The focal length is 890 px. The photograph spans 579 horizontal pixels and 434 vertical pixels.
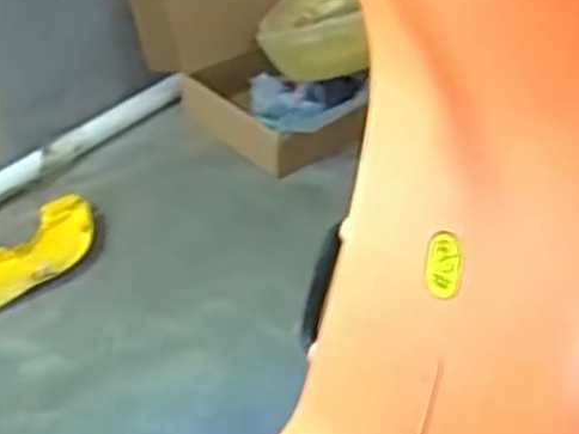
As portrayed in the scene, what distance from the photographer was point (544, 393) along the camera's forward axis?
0.610 meters

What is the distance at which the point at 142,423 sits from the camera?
111.3cm

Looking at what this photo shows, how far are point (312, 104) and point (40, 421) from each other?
703mm

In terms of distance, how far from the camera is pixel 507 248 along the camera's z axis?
2.005ft

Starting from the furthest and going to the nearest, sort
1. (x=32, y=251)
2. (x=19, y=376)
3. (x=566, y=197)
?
(x=32, y=251), (x=19, y=376), (x=566, y=197)

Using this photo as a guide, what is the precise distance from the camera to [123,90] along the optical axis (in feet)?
5.210

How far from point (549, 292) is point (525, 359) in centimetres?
5.4

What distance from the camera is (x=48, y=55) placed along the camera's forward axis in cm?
150.2

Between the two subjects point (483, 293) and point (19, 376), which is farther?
point (19, 376)

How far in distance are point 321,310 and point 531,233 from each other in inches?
10.29

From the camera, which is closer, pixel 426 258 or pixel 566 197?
pixel 566 197

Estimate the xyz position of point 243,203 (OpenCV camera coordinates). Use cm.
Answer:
(-7.3, -1.9, 147.1)

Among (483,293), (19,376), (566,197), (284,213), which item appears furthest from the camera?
(284,213)

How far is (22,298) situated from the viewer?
1247 millimetres

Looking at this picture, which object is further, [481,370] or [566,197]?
[481,370]

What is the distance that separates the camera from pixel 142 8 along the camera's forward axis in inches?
60.30

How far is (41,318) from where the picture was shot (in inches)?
48.12

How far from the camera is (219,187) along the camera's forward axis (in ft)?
4.926

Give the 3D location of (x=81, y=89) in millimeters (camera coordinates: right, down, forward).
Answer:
(-339, -206, 1547)

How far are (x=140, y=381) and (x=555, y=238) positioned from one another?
715 millimetres

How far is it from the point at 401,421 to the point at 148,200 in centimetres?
83.4

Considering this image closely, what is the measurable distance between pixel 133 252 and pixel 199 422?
0.321 metres

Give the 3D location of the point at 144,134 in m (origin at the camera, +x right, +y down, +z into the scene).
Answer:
(-0.244, -0.136, 1.575)
